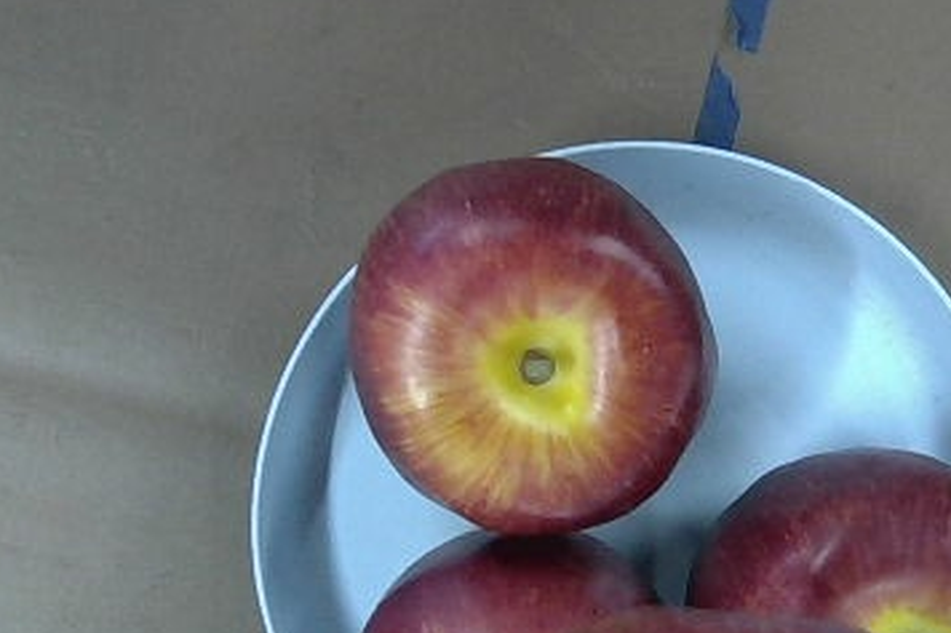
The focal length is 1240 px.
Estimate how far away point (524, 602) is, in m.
0.26
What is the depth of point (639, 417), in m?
0.24
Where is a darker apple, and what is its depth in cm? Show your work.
Pixel: (532, 340)
Endpoints: (532, 158), (532, 532)
Span in pixels = 532 - 158 = 374 px
True span ≈ 7.5 cm
Depth = focal length × true span / span in pixels = 1240 × 7.5 / 374 = 24.9 cm
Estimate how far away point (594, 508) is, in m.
0.25
